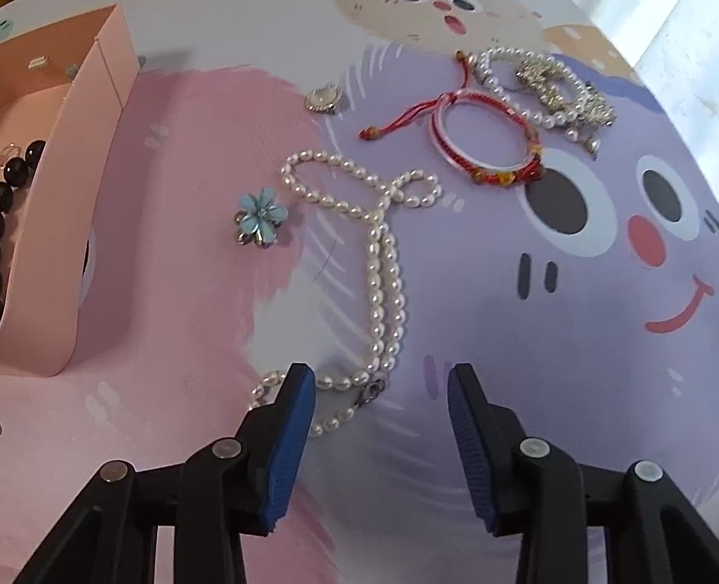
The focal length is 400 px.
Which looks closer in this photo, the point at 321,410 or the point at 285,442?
the point at 285,442

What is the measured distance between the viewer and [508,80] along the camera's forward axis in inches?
8.22

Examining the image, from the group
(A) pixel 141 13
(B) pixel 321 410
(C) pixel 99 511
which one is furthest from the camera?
(A) pixel 141 13

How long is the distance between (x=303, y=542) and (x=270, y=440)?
0.066 meters

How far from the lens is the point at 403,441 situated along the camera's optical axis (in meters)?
0.134

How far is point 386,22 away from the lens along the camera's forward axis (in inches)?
8.47

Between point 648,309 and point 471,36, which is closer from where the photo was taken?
point 648,309

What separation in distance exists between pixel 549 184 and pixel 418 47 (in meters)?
0.118

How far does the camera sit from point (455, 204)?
0.171 meters

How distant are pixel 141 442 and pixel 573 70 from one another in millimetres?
344

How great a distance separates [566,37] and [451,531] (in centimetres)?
35.8

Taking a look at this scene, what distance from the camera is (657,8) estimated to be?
0.197m

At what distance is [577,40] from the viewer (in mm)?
251

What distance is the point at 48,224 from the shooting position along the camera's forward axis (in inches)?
4.30

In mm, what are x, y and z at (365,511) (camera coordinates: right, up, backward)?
(1, -78, -124)

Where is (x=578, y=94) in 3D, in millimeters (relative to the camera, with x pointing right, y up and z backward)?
(131, 117, -188)

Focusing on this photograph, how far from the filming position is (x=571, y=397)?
0.480ft
